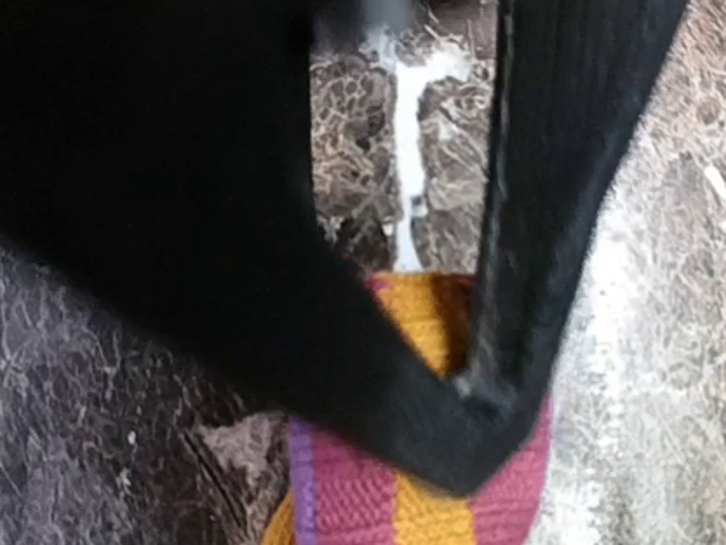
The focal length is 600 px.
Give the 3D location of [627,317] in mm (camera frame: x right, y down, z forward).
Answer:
(54, 9, 113)

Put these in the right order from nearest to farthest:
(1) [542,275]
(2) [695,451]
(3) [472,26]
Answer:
(1) [542,275] → (2) [695,451] → (3) [472,26]

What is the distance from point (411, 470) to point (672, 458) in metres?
0.072

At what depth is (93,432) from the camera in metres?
0.116

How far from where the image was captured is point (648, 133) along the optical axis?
12.2 cm

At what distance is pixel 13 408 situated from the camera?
0.118 m

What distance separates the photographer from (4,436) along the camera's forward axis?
11.7 centimetres

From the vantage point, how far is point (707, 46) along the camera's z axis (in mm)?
126

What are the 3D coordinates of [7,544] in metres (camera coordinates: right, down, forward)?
(-0.082, 0.062, 0.111)

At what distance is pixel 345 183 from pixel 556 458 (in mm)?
70

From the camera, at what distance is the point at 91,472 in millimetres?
114

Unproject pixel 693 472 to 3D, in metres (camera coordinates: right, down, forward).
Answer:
(0.067, 0.042, 0.105)

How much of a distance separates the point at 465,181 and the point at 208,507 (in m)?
0.085

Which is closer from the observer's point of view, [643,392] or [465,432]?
[465,432]

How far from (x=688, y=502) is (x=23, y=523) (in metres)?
0.144

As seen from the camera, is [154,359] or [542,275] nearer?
[542,275]

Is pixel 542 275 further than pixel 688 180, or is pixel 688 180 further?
pixel 688 180

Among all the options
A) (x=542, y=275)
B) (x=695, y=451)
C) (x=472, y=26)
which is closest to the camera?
(x=542, y=275)

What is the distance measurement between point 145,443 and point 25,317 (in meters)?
0.042

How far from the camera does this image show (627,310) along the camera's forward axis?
0.114 m

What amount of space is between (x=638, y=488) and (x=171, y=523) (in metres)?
0.094

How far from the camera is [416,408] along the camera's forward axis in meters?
0.062

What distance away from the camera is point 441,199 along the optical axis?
0.122 m
